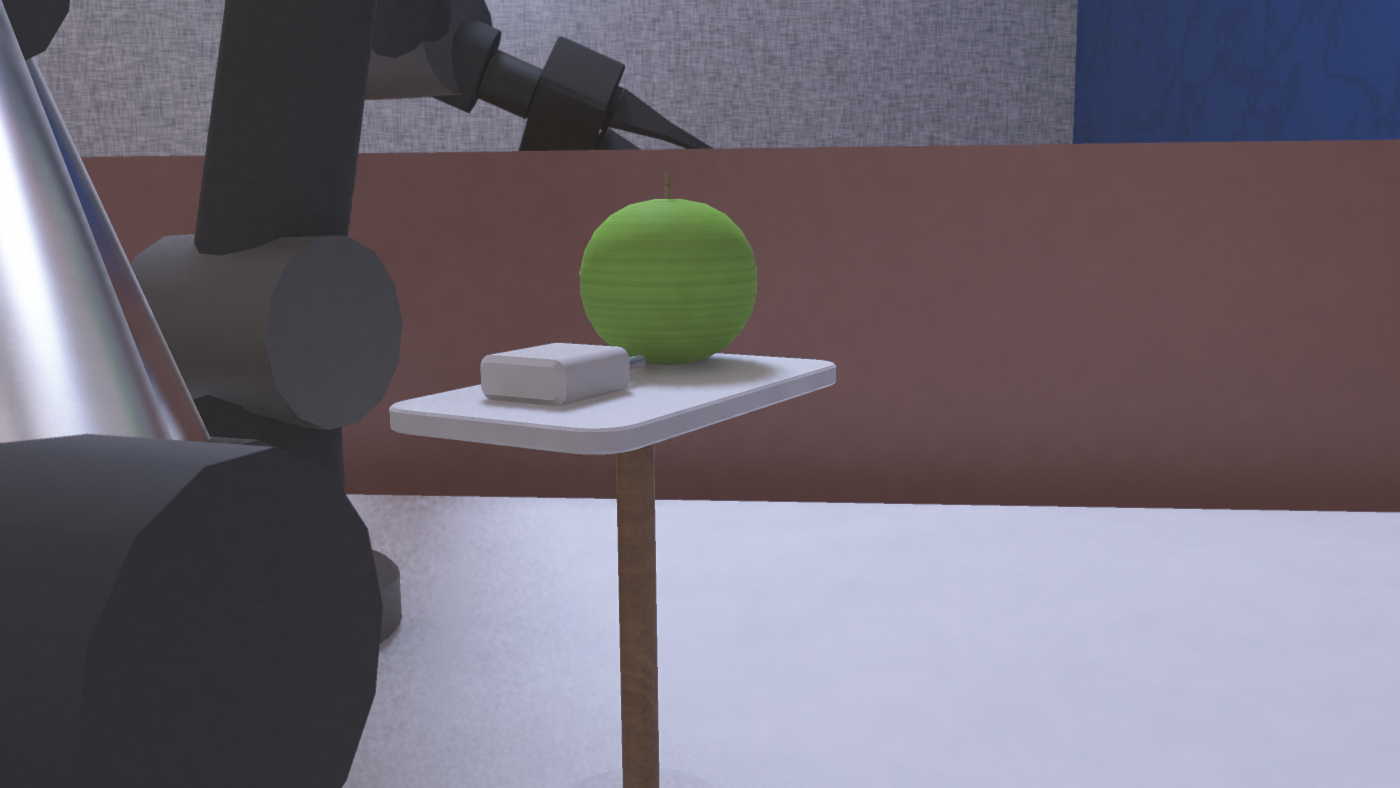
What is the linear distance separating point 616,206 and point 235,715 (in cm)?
88.8

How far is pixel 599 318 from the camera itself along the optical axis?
1.650 ft

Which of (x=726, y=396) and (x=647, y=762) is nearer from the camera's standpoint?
(x=726, y=396)

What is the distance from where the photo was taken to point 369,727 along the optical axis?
595mm

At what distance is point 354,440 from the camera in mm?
1138

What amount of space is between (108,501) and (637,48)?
3.779 m

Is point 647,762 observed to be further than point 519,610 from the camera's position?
No

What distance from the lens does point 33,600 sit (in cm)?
19.3

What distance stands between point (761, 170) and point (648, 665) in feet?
2.117

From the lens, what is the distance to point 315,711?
0.238 meters

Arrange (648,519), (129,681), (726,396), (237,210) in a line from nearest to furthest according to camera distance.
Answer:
(129,681), (726,396), (648,519), (237,210)

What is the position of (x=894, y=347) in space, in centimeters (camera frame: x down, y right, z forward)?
(-3.9, 16.1, 107.2)

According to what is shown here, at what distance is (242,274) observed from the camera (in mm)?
642

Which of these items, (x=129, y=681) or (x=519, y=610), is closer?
(x=129, y=681)

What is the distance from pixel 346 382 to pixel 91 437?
0.450 metres

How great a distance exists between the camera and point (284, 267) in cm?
63.3

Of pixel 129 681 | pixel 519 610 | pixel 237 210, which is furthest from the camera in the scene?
pixel 519 610

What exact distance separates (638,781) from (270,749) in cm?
28.5

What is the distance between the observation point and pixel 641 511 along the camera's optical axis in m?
0.477

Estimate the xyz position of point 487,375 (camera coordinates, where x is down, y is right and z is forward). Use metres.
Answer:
(-0.006, -0.071, 0.435)

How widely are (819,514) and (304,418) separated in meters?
0.437

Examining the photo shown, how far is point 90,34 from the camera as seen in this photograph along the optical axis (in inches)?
142.38

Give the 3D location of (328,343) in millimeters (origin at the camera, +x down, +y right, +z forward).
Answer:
(-26, -191, 663)
